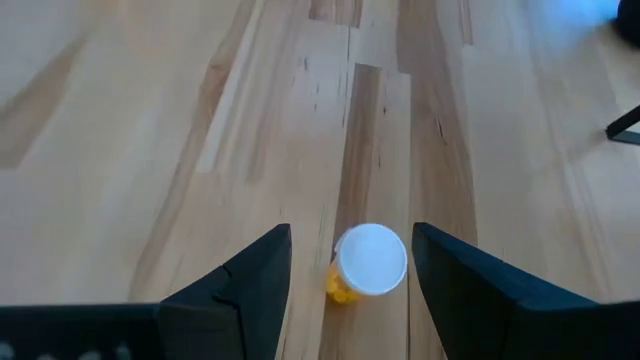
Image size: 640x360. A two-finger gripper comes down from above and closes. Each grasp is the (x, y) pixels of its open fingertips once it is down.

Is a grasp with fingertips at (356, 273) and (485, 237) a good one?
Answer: No

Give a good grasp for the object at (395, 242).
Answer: [[319, 230], [391, 317]]

